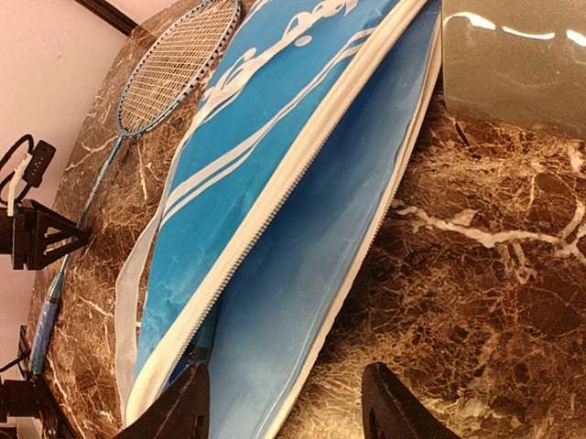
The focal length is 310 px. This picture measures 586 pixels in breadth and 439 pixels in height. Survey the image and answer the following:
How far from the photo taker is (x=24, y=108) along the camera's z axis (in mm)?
449

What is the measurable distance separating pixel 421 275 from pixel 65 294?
444 millimetres

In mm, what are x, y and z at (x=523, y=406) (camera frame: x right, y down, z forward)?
(113, 88, 100)

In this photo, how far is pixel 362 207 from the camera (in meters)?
0.16

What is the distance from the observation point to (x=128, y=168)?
1.113 feet

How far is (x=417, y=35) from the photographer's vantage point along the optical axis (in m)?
0.16

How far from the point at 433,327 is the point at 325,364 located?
62mm

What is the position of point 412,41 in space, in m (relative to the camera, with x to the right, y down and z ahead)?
(0.079, -0.110, 0.161)

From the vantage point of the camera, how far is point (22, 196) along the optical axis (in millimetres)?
281

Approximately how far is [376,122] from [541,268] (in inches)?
4.67

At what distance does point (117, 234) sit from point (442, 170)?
316 millimetres

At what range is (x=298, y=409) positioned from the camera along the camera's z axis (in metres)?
0.16

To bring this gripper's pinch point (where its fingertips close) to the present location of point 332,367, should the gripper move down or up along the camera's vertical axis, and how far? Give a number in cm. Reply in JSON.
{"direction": "down", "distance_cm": 2.8}

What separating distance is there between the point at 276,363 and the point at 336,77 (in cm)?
15.1

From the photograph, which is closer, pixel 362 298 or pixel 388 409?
pixel 388 409

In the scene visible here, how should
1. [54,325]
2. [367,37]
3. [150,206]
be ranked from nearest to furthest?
1. [367,37]
2. [150,206]
3. [54,325]

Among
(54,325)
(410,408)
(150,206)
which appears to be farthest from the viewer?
(54,325)

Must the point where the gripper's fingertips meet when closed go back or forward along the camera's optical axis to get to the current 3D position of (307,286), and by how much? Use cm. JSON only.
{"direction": "forward", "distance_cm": 7.1}

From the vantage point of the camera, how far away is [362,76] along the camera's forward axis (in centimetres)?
13.2

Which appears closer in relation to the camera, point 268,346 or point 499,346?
point 499,346

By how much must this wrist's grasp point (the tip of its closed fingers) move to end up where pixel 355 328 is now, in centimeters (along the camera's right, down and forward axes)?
(3.7, 0.6, 6.4)

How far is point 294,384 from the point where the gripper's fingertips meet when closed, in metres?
0.07

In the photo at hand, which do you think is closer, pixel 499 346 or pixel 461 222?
pixel 499 346

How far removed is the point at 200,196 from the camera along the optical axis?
0.15 meters

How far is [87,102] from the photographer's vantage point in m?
0.56

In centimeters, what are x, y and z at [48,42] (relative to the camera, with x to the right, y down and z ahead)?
(-49.7, -37.5, 45.7)

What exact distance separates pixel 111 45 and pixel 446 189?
30.03 inches
